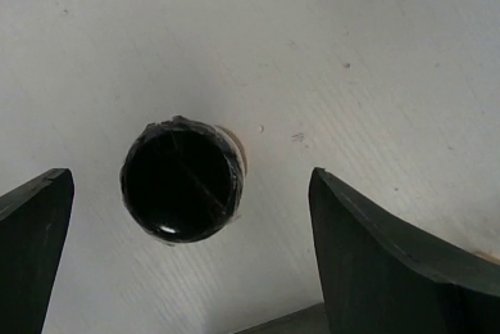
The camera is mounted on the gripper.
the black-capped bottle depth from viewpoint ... 16 centimeters.
